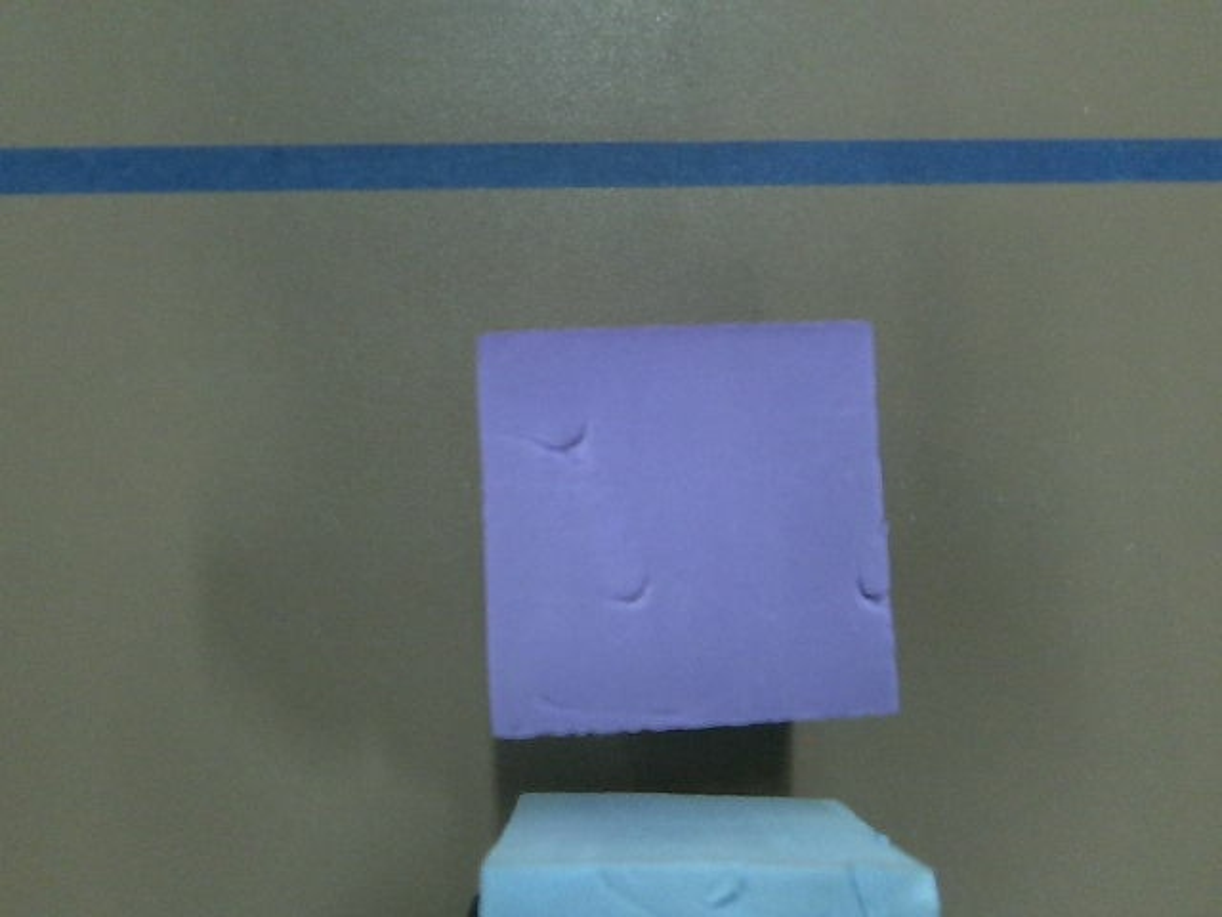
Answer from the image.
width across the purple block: 6.0 centimeters
